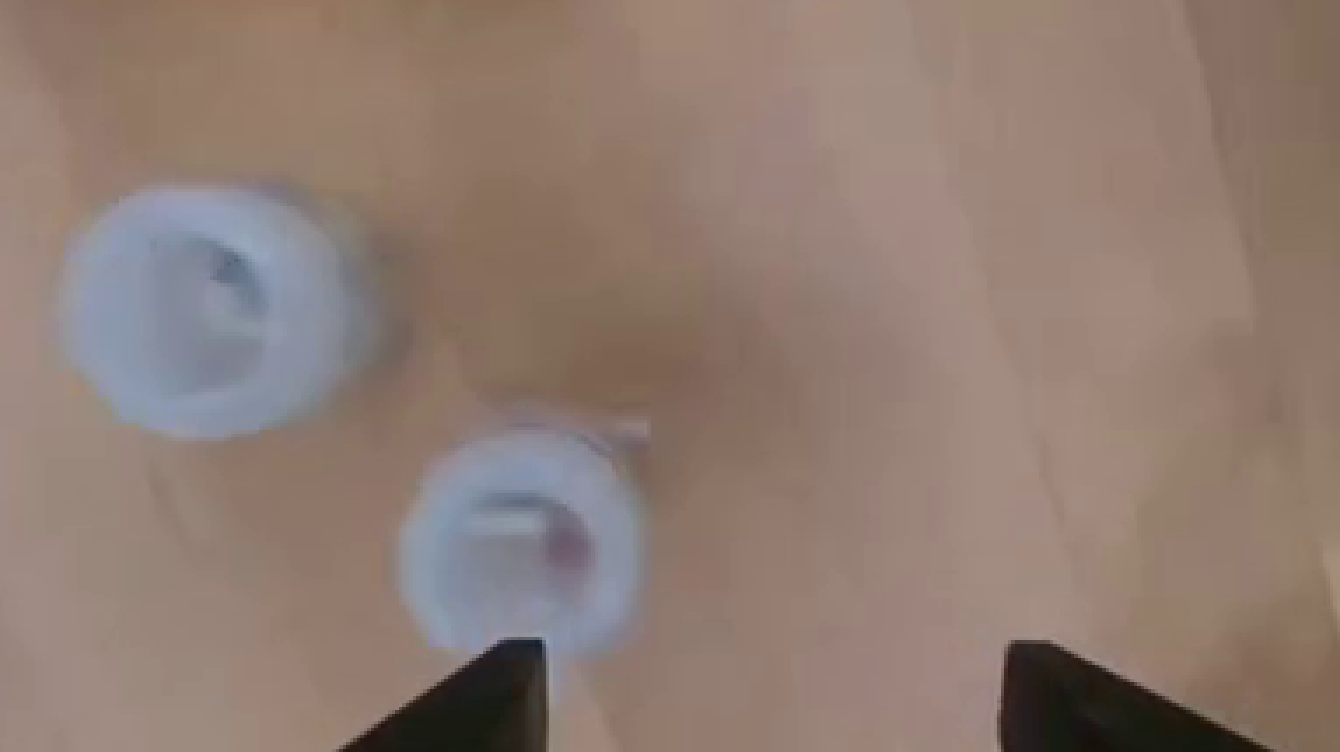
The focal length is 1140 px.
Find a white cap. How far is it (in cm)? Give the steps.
Position in the image: (225, 320)
Endpoints: (91, 381), (330, 236)
Size in the image = √((330 - 91)² + (381 - 236)²) = 280 px
True size ≈ 3.4 cm
Depth = focal length · true size / size in the image = 1140 · 3.4 / 280 = 13.8 cm
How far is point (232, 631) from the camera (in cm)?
20.8
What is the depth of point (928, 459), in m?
0.211
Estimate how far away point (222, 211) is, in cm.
13.6
